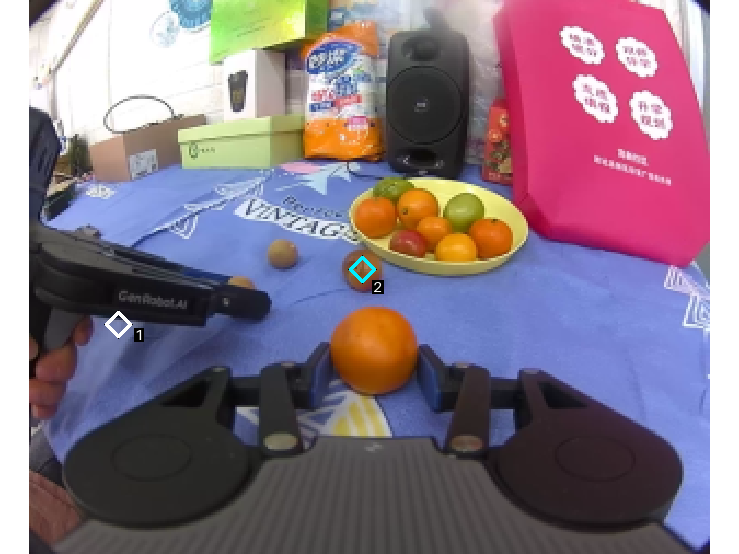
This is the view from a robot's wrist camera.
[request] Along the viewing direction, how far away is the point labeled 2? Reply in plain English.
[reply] Depth: 228 mm.
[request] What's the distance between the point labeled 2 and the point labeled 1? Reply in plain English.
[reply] Close to 202 mm.
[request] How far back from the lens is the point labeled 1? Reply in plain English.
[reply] Approximately 187 mm.
